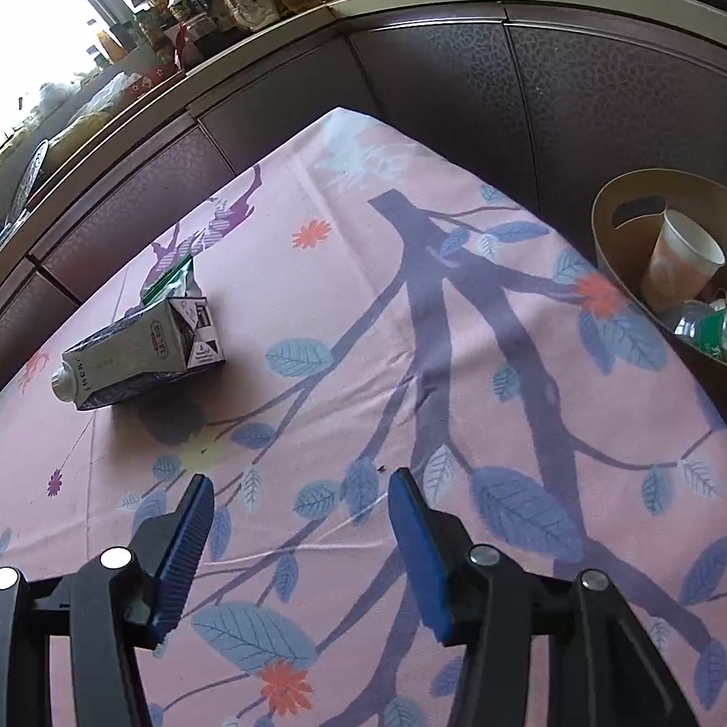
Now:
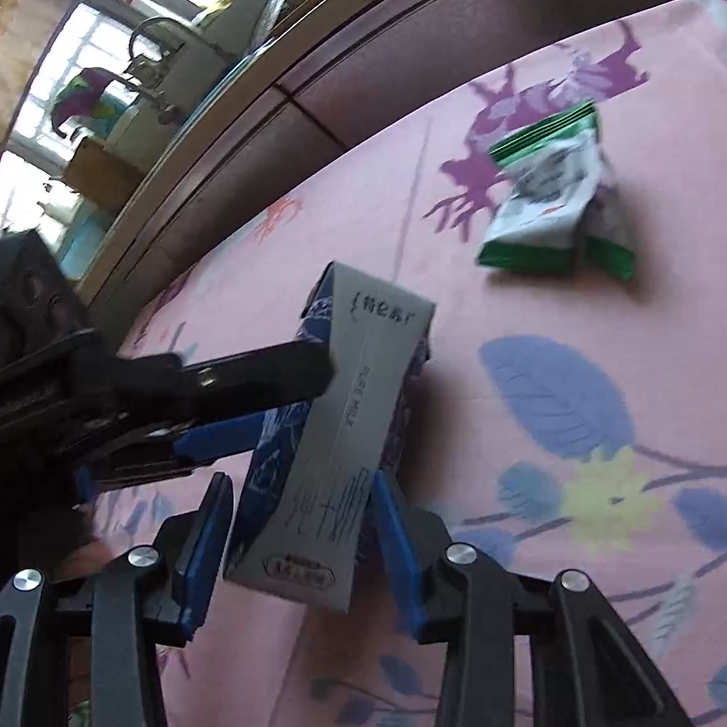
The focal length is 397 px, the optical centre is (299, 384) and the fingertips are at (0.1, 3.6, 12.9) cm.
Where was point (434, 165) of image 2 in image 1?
[122, 312]
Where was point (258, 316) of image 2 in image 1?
[30, 449]
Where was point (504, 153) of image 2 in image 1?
[149, 298]
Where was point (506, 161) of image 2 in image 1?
[149, 302]
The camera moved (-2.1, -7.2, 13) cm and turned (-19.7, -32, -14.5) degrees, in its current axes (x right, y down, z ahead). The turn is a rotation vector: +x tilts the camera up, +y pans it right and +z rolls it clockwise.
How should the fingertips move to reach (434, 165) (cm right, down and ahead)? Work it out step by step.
Same point in image 1: (122, 312)
Lens distortion: too large to triangulate
Depth by eye ≈ 22.7 cm
Right of the camera ≈ 9.1 cm
Down from the camera ≈ -14.7 cm
From the fingertips = (right, down, depth) − fingertips = (9.1, -14.7, 22.7) − (0.1, 3.6, 12.9) = (9.0, -18.3, 9.8) cm
If I closed now, would that point be between the fingertips? no
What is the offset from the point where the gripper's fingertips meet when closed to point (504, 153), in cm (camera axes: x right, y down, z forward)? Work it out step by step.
Same point in image 1: (149, 298)
Lens distortion: too large to triangulate
Depth by eye ≈ 15.2 cm
Right of the camera ≈ 10.2 cm
Down from the camera ≈ -11.4 cm
From the fingertips = (right, down, depth) − fingertips = (10.2, -11.4, 15.2) − (0.1, 3.6, 12.9) = (10.1, -15.0, 2.3) cm
If I closed now, would that point be between the fingertips? no
